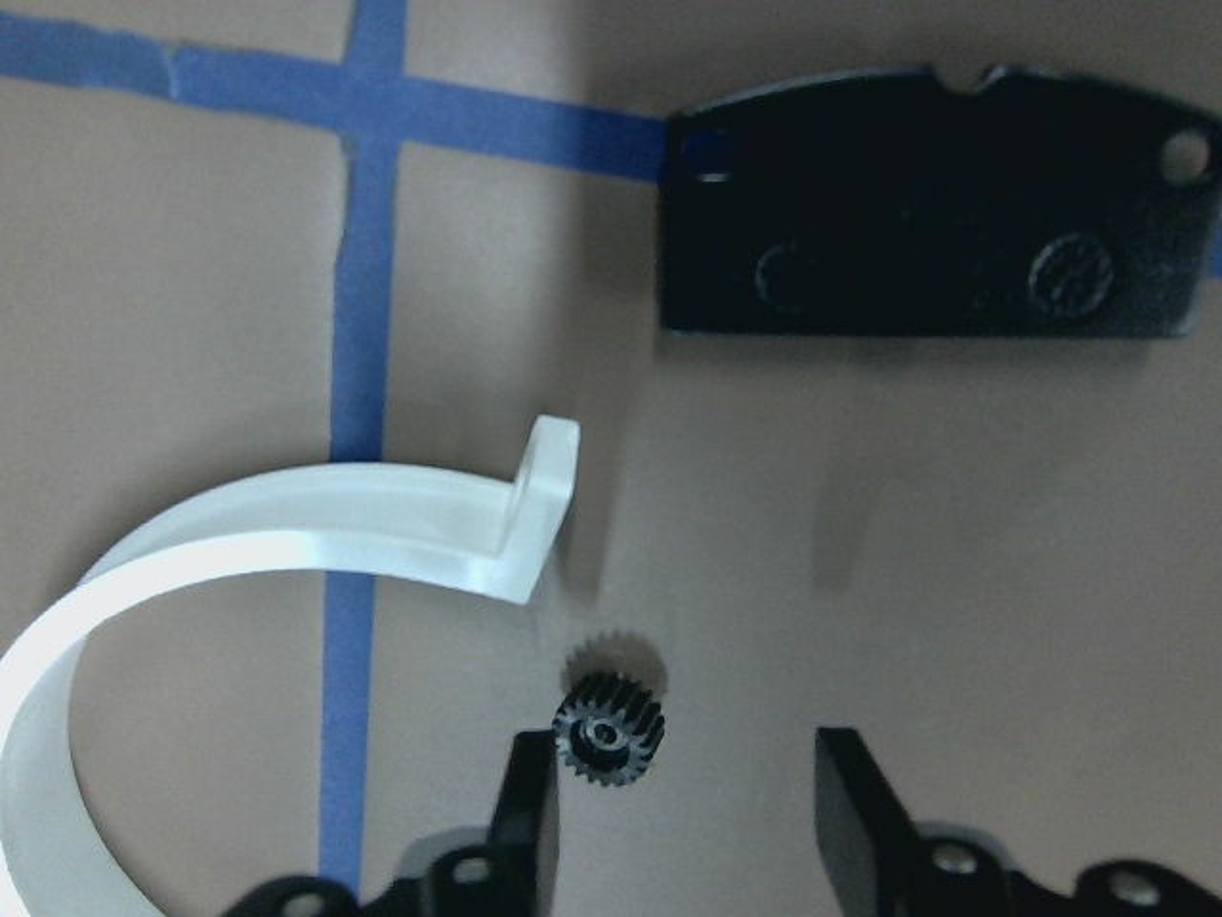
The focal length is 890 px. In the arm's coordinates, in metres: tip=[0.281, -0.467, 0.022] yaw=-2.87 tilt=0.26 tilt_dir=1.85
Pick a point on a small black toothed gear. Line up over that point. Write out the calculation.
Small black toothed gear: pixel (608, 725)
Where the gripper would land: (674, 677)
Error right in the image ≈ -0.015 m
Error up in the image ≈ -0.007 m
Image right, in the arm's axes = (cos(yaw), sin(yaw)) = (cos(-2.87), sin(-2.87)) = (-0.963, -0.268)
Image up, in the arm's axes = (-sin(yaw), cos(yaw)) = (0.268, -0.963)
Move = error right × image right + error up × image up = -0.015 × (-0.963, -0.268) + (-0.007) × (0.268, -0.963) = (0.013, 0.011) m
Target = tip + move = (0.281, -0.467) + (0.013, 0.011) = (0.294, -0.456) m
Length of the move = √(0.013² + 0.011²) = 0.017 m
Lined up before moving (within 0.02 m)? 0.017 < 0.02, so yes
